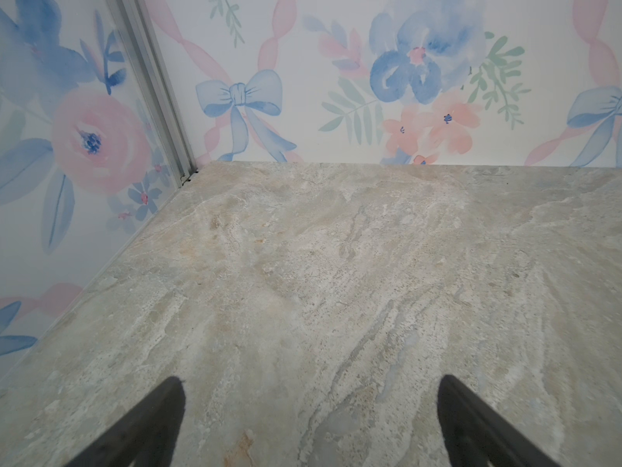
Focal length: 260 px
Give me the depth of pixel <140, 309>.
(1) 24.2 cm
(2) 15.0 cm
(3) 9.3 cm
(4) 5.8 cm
1
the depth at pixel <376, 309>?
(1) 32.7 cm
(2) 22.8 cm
2
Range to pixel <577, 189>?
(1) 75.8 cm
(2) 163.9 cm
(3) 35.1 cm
3
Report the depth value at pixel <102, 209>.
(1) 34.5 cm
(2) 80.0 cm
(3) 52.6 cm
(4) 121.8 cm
1
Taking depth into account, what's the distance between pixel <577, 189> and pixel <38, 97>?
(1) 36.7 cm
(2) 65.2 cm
2
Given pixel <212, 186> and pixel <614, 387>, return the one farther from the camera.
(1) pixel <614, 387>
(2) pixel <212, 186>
2
